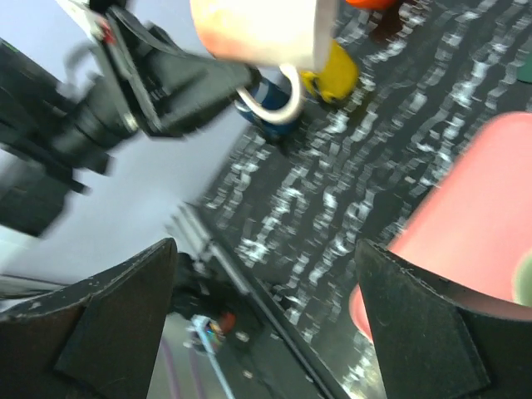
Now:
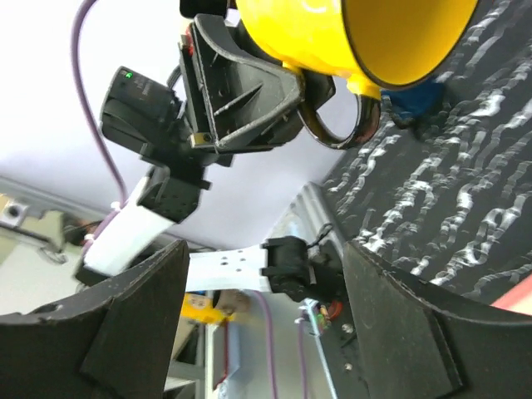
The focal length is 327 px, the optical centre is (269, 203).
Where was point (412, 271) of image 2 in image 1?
[295, 269]
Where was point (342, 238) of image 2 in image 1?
[225, 252]
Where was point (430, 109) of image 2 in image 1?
[292, 128]
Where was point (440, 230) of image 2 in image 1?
[313, 229]
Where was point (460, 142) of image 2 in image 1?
[320, 154]
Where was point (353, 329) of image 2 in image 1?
[250, 337]
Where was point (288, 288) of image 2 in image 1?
[180, 304]
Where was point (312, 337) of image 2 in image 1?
[205, 357]
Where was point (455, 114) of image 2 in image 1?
[311, 130]
